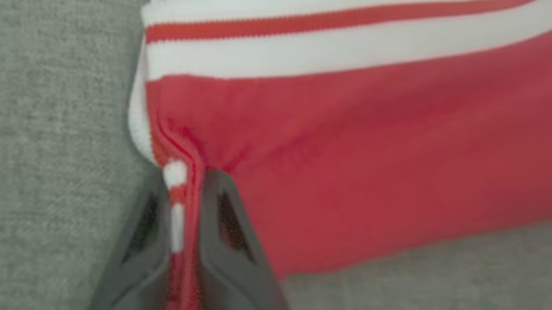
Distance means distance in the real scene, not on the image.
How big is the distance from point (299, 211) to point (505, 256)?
0.053 meters

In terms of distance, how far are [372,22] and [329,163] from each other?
40 millimetres

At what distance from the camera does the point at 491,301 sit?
0.118 metres

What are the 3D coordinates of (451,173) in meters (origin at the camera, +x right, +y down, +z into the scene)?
(0.039, 0.004, 0.124)

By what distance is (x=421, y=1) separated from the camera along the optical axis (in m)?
0.140

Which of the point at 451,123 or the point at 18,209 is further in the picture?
the point at 451,123

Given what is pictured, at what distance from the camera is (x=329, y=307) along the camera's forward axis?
102mm

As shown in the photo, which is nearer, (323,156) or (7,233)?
(7,233)

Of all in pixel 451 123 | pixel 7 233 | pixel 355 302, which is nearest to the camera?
pixel 7 233

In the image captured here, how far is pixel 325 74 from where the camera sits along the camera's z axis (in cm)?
11.7

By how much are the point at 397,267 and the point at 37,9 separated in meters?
0.094

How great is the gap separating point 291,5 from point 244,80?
0.028 meters

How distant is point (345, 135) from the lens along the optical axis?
118 millimetres

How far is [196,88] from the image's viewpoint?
103mm

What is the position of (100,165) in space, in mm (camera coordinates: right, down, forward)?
(-33, 2, 93)

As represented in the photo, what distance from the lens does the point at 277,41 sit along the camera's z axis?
11.7cm

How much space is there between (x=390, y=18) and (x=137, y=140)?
7.2 cm

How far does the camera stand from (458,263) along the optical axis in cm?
11.9

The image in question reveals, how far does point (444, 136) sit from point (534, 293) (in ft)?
0.134

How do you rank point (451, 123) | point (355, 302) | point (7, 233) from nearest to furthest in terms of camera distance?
point (7, 233) → point (355, 302) → point (451, 123)

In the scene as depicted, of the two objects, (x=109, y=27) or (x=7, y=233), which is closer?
(x=7, y=233)

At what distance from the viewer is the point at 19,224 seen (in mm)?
82

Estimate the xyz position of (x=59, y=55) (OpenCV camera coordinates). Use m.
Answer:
(-0.044, -0.021, 0.099)
